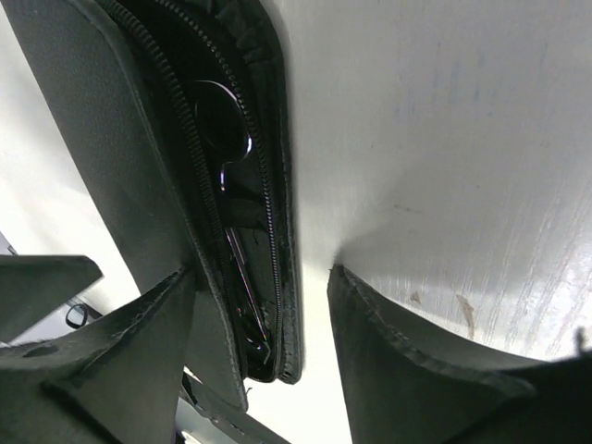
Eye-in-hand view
The depth of point (177, 301) is 0.107 m.
Point (437, 165) lies at roughly 0.105 m from the camera.
The depth of point (372, 232) is 0.131 m.
Of point (510, 307) and point (66, 241), the more distant from the viewpoint is point (66, 241).
The depth of point (219, 225) is 0.142 m.
The camera sees point (415, 336) at a depth of 0.083 m.
